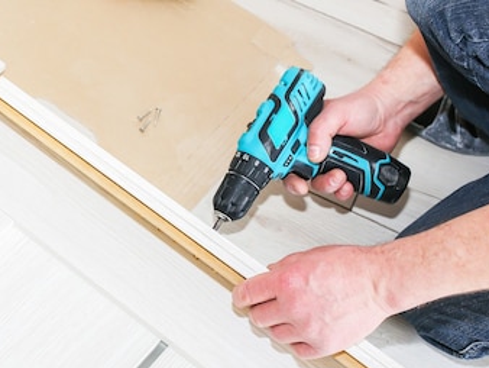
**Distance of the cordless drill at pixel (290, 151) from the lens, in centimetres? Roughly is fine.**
It's 107 cm away.

